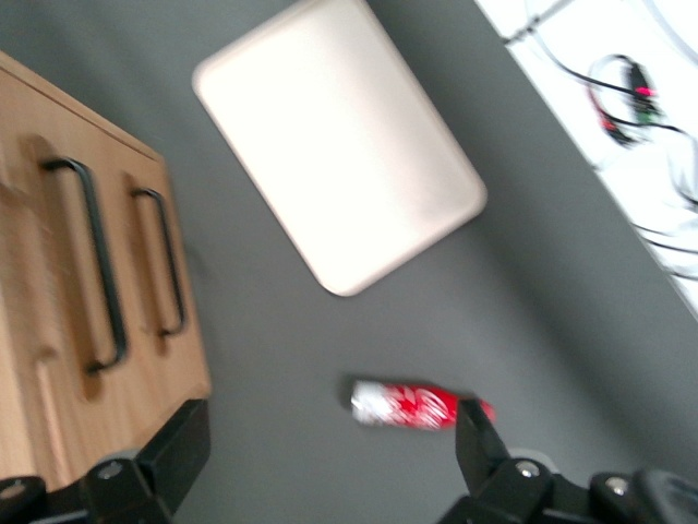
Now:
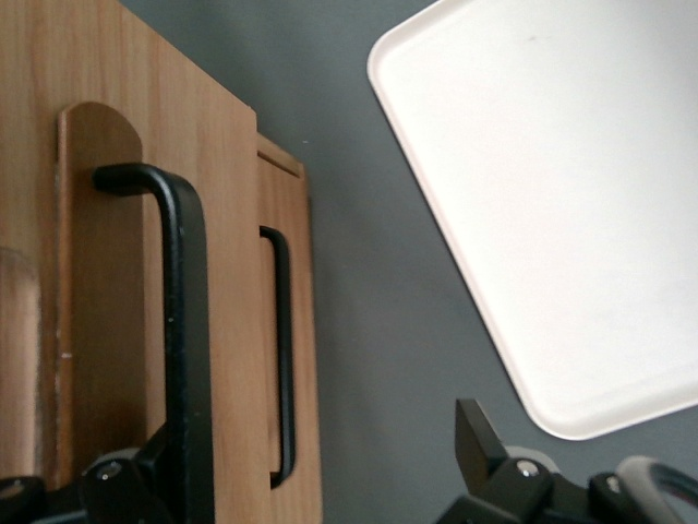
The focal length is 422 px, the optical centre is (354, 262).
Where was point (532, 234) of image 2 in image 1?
[309, 183]
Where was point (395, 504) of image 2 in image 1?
[255, 360]
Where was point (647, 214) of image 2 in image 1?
[366, 165]
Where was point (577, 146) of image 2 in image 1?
[326, 130]
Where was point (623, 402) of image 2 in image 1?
[369, 268]
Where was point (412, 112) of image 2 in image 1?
[228, 115]
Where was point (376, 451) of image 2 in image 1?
[238, 331]
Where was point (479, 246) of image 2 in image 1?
[280, 193]
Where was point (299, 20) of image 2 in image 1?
[137, 51]
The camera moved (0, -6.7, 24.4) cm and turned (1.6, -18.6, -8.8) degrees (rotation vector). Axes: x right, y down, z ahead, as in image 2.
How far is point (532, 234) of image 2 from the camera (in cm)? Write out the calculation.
Match in image 1: (309, 183)
Lens distortion: small
Corrected for the turn = (309, 183) rotated by (-1.6, 18.6, 8.8) degrees = (459, 198)
Shift in x = 459 - 532 = -73 px
Pixels from centre = 459 - 354 = 105 px
Depth = (focal length · move right - pixels from centre · move ahead) / shift = (422 · 0 - 105 · 24.4) / (-73) = (0 - 2562) / (-73) = -2562 / (-73) = 35.1 cm
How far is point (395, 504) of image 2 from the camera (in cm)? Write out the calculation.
Match in image 1: (255, 360)
Lens distortion: small
Corrected for the turn = (255, 360) rotated by (-1.6, 18.6, 8.8) degrees = (379, 364)
Shift in y = 364 - 504 = -140 px
Pixels from centre = 364 - 262 = 102 px
Depth = (focal length · move down - pixels from centre · move ahead) / shift = (422 · (-6.7) - 102 · 24.4) / (-140) = (-2827.4 - 2488.8) / (-140) = -5316.2 / (-140) = 38.0 cm
